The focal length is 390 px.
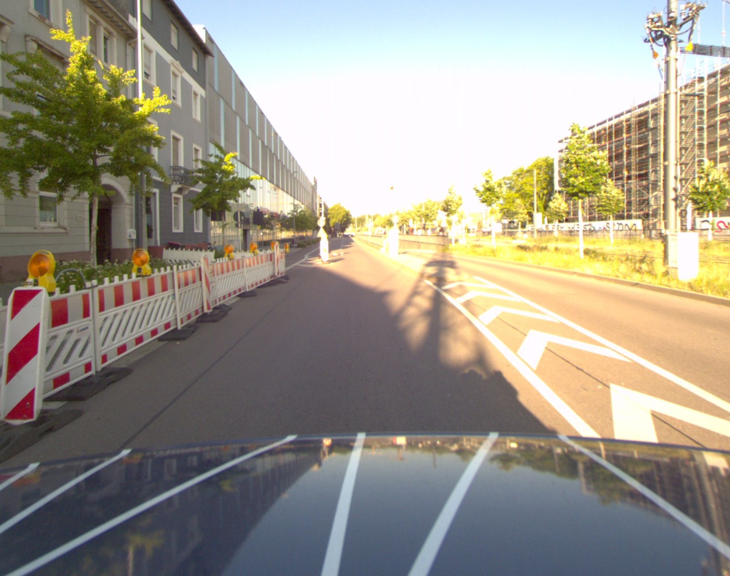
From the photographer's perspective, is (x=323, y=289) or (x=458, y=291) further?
(x=323, y=289)

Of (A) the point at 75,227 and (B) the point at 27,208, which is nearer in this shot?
(B) the point at 27,208

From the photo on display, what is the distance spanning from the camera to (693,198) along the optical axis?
2734cm

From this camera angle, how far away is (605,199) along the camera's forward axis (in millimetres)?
36641

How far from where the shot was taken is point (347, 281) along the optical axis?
13959mm

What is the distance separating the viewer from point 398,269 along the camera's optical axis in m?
17.6

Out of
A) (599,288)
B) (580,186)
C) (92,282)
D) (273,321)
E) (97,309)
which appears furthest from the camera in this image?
(580,186)

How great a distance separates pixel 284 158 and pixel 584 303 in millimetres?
62151

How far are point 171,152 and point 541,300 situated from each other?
21.7 m

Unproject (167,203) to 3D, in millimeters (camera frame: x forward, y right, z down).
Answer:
(21995, -11352, -4868)

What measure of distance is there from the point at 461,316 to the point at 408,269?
8998 millimetres

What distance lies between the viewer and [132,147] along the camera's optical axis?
1009 cm

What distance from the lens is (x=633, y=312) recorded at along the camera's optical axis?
7.68 m

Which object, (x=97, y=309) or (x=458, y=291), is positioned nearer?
(x=97, y=309)

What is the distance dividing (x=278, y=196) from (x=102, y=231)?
42515mm

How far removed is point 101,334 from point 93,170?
742 centimetres

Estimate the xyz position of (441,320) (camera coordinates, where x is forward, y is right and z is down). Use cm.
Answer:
(749, 143, 58)

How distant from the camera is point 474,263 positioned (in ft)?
65.7

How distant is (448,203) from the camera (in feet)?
118

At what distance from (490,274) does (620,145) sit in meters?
67.3

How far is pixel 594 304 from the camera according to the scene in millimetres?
8479

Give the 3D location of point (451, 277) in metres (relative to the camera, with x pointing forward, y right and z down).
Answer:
(13.20, 2.90, -0.40)

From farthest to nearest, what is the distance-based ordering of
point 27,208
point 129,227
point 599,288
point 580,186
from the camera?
point 129,227 → point 580,186 → point 27,208 → point 599,288
